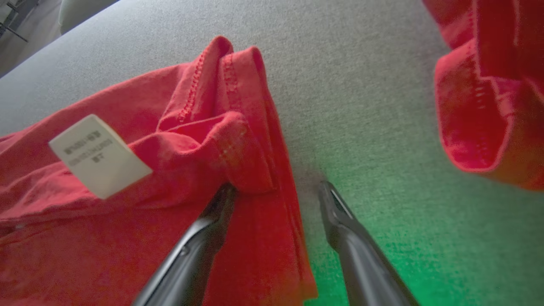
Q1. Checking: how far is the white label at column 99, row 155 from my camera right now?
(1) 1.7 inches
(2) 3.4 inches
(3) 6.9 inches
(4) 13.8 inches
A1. (2)

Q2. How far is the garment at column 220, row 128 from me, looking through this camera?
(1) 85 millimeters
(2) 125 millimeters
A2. (1)

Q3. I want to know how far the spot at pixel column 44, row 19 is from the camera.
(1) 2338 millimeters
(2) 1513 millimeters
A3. (2)

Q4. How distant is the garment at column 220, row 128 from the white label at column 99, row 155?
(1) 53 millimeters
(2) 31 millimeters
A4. (1)

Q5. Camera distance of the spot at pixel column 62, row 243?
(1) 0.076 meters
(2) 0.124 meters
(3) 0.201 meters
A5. (2)

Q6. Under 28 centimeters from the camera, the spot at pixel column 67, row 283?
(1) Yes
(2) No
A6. (1)

